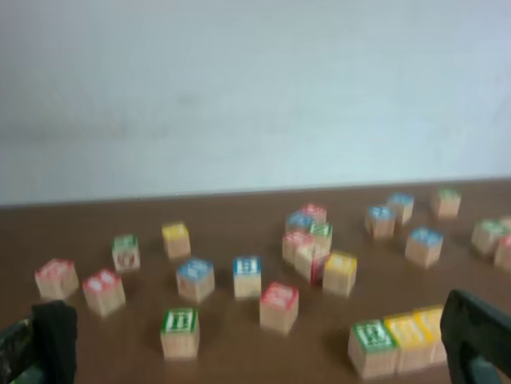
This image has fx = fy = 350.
* **width of the yellow-faced cube at <340, 265> in scene:** 33 millimetres.
* **width of the blue-faced cube at <194, 274> in scene:** 40 millimetres.
* **straight-line distance the blue-faced cube at <194, 274> to the yellow-faced cube at <340, 265>:** 160 millimetres.
* **the blue-faced cube at <194, 274> camera distance:** 381 millimetres.
* **camera-to-yellow-faced cube at <340, 265> distance:** 385 millimetres.
